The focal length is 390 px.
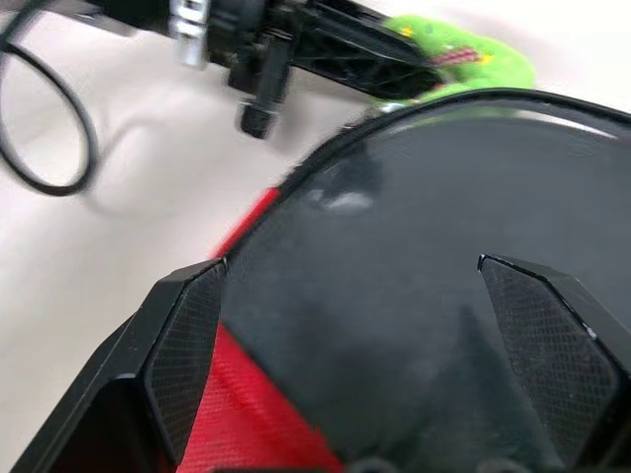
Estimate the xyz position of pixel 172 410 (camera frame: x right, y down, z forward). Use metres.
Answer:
(-0.024, 0.030, 0.067)

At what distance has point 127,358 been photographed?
0.061 meters

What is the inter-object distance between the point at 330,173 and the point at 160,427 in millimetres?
115

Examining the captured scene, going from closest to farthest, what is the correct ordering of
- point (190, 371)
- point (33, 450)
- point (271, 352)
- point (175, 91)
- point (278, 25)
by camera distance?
point (33, 450), point (190, 371), point (271, 352), point (278, 25), point (175, 91)

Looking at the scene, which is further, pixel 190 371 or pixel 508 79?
pixel 508 79

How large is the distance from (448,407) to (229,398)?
0.059 meters

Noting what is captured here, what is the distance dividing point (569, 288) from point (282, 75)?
0.136 meters

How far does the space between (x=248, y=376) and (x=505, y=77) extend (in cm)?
17.1

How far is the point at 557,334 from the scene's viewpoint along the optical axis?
0.235 ft

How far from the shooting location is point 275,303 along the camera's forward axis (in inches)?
5.07

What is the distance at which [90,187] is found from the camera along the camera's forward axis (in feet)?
0.673

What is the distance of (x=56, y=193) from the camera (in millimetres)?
205

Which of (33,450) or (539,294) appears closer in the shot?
(33,450)

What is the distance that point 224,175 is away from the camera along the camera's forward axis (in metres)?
0.198

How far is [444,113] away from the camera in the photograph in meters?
0.160

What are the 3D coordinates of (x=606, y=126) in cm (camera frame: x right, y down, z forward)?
(11.3, -4.2, 14.6)

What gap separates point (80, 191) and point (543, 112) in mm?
223

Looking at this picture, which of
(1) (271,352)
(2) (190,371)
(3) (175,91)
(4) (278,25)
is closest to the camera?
(2) (190,371)

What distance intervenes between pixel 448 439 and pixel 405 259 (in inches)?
2.16

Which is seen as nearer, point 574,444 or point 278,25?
point 574,444

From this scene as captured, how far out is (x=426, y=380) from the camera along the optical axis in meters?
0.107

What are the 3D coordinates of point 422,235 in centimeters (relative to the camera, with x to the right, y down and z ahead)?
(3.9, 0.0, 13.5)

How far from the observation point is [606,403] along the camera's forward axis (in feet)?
0.198
